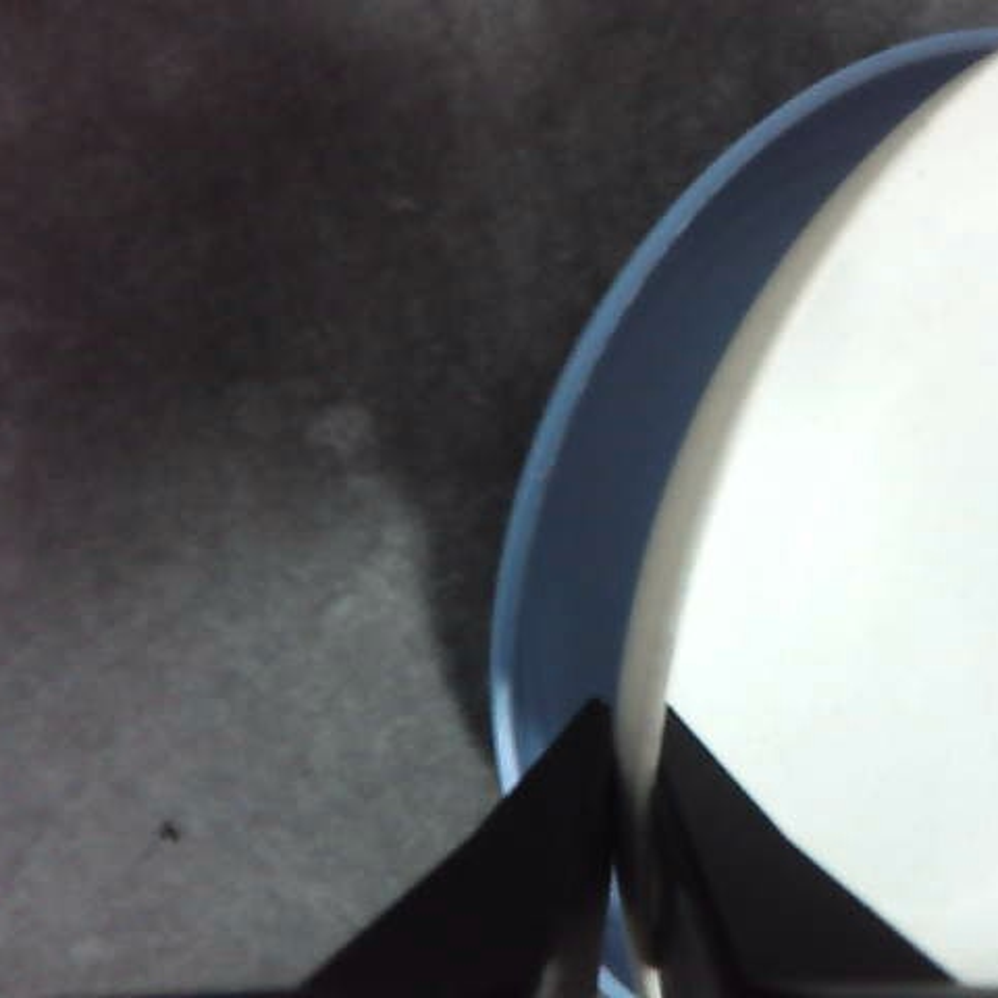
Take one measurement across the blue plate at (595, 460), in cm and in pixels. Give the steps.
Actual size ≈ 13.4 cm
Edges: (491, 690), (879, 52)
Size in pixels = √((879 - 491)² + (690 - 52)²) = 747 px
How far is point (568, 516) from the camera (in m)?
0.150
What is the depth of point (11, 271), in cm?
12.5
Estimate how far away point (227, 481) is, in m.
0.144
